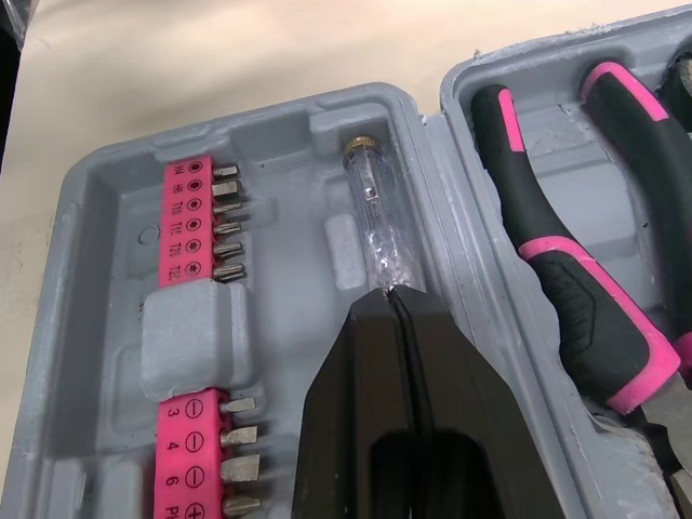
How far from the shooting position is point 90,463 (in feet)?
0.34

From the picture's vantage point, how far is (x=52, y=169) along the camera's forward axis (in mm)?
172

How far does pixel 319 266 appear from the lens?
12.4 cm

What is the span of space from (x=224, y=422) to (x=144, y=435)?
0.03 m

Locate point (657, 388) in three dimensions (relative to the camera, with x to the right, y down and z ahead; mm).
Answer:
(66, 28, 91)

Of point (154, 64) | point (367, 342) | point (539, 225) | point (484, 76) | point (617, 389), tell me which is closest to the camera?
point (367, 342)

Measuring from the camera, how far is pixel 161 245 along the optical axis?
0.410 ft

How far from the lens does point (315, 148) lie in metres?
0.14

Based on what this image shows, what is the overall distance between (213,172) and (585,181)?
114 millimetres

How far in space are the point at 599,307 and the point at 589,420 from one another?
2.5cm

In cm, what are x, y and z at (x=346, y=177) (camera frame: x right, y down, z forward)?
(-0.1, -2.6, 13.8)

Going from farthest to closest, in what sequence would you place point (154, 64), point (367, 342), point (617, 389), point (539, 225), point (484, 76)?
point (154, 64)
point (484, 76)
point (539, 225)
point (617, 389)
point (367, 342)

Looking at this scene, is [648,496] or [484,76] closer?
[648,496]

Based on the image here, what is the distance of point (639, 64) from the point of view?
0.14 metres

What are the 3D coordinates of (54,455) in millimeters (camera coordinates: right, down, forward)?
(-72, 48, 103)

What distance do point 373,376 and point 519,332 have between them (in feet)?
0.17

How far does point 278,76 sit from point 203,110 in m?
0.03

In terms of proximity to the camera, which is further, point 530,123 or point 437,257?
point 530,123

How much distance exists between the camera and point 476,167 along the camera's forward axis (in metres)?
0.12

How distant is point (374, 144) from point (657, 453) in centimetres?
10.7

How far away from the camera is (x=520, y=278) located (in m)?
0.11

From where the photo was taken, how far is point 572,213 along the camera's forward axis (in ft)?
0.39
